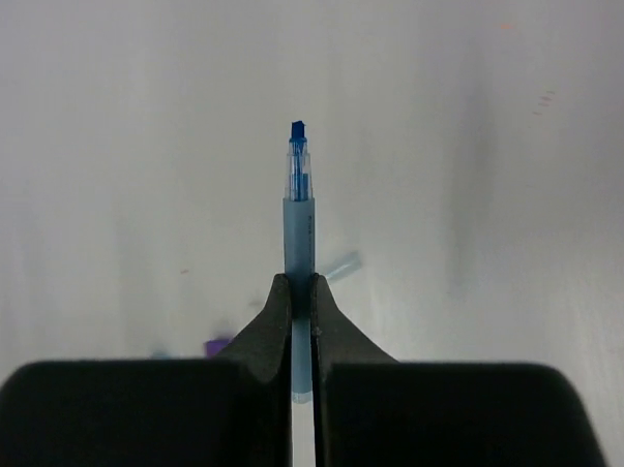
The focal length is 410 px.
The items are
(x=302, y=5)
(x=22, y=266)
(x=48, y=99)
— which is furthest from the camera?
(x=22, y=266)

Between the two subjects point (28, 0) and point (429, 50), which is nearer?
point (429, 50)

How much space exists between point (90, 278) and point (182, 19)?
24.4cm

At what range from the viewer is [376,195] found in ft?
0.82

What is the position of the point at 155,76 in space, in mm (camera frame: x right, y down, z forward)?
(-126, -127, 322)

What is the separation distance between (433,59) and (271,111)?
0.11m

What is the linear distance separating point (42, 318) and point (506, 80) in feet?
1.52

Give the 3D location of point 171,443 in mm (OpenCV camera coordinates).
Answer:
(-11, 16, 31)

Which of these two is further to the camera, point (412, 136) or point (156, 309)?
point (156, 309)

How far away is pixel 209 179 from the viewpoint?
1.003ft

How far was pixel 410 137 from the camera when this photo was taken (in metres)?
0.24

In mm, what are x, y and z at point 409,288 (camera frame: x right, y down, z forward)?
(59, 33, 246)

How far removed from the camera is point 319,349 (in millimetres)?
82

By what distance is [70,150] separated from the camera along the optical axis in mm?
375

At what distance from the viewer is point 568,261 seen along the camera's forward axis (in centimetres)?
20.9

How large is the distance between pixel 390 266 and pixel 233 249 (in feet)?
0.39

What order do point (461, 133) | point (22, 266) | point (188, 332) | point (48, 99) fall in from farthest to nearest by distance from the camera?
point (22, 266), point (48, 99), point (188, 332), point (461, 133)

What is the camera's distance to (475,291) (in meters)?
0.23

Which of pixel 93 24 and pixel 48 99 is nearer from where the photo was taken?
pixel 93 24

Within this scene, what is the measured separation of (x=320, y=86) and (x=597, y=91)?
15.2 centimetres

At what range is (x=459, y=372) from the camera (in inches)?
1.36

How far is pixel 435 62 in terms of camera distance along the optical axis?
230 millimetres

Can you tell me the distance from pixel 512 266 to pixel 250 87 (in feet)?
0.67
